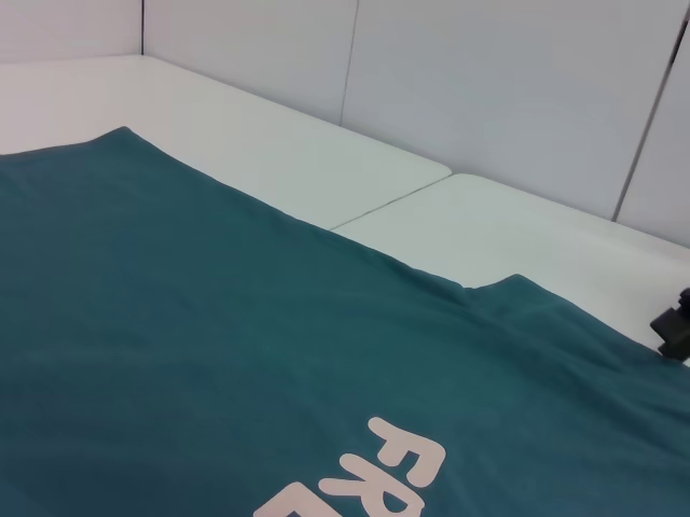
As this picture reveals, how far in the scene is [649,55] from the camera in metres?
0.69

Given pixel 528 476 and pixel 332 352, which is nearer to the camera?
pixel 528 476

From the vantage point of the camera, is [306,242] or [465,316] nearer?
[465,316]

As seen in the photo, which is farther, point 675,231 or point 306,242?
point 675,231

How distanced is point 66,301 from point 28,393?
94mm

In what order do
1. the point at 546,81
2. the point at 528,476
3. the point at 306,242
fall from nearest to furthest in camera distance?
the point at 528,476 < the point at 306,242 < the point at 546,81

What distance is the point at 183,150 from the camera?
73.1 centimetres

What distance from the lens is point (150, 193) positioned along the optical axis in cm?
60.6

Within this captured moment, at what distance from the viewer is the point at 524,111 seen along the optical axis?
77.7 cm

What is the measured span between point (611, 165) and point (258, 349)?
0.51 meters

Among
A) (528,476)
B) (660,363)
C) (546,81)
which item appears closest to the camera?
(528,476)

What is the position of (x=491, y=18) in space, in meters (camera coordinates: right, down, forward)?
(0.177, -0.284, 0.769)

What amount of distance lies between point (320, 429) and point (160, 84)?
2.355ft

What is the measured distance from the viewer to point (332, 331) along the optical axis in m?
0.45

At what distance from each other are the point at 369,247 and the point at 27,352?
28.4cm

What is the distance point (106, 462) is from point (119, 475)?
1.1 cm

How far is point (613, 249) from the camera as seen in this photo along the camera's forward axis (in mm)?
676

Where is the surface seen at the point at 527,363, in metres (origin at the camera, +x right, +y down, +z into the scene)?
(0.130, 0.069, 0.452)

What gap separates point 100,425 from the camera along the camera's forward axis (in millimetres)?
343

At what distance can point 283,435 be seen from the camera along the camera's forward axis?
356 millimetres

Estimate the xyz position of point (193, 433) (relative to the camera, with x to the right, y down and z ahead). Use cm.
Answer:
(-7.6, 9.0, 34.7)

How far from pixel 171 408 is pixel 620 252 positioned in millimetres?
498

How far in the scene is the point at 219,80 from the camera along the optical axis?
1018 millimetres
